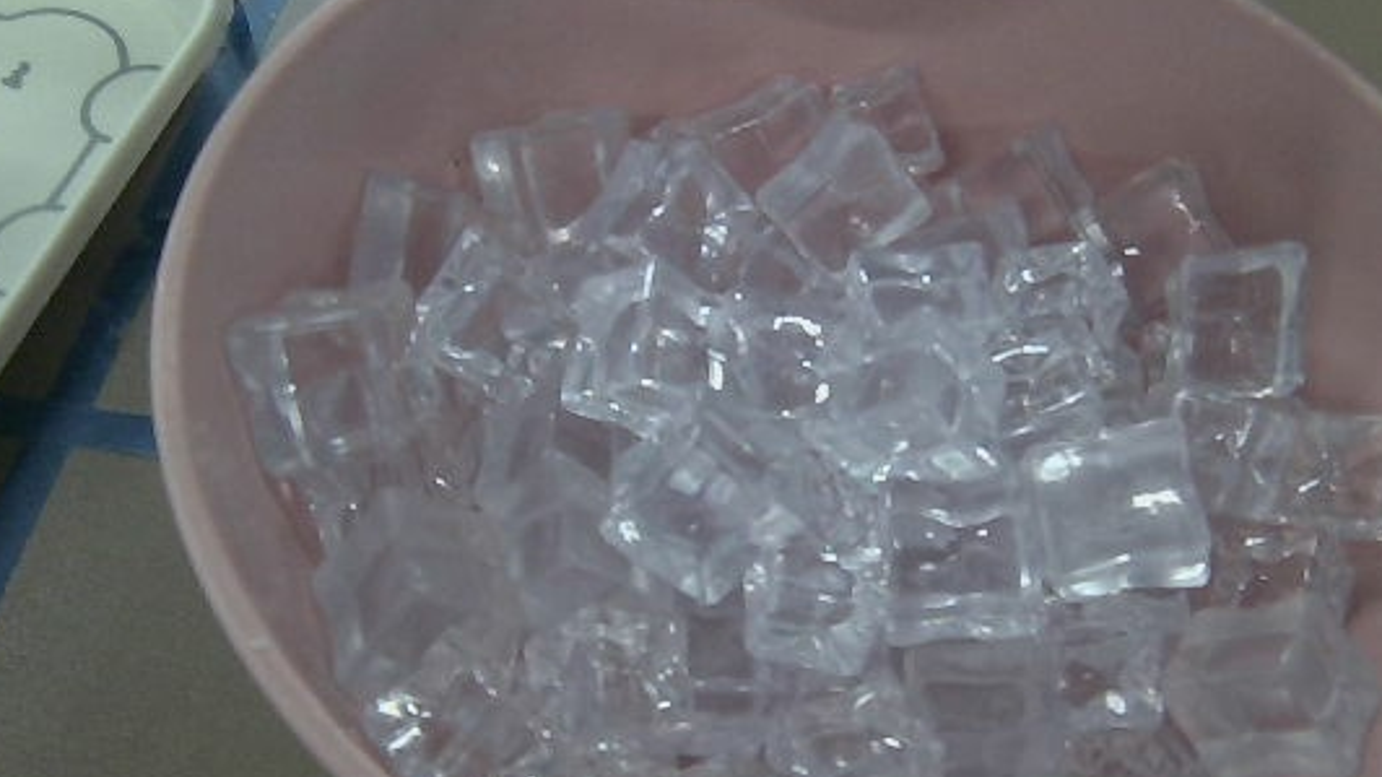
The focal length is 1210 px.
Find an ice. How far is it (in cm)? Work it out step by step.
Pixel: (1276, 695)
Edge pixels: (1167, 696), (1380, 685)
Apparent span = √((1380 − 1167)² + (696 − 685)²) = 213 px
Actual span ≈ 3.2 cm
Depth = focal length × actual span ÷ apparent span = 1210 × 3.2 ÷ 213 = 18.2 cm
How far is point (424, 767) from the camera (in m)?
0.16
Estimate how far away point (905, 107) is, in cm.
24.1
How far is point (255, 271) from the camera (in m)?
0.17
